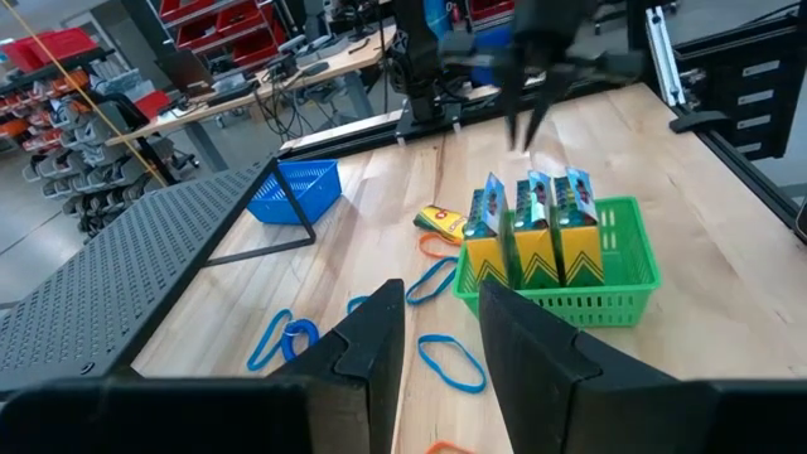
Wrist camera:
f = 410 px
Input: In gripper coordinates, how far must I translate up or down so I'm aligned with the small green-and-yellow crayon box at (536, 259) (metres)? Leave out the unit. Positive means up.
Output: -0.073
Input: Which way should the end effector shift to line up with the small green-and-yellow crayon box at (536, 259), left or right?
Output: right
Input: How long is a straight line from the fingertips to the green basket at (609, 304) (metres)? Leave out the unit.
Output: 0.243
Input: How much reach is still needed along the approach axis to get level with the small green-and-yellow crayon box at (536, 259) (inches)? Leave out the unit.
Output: 7.6
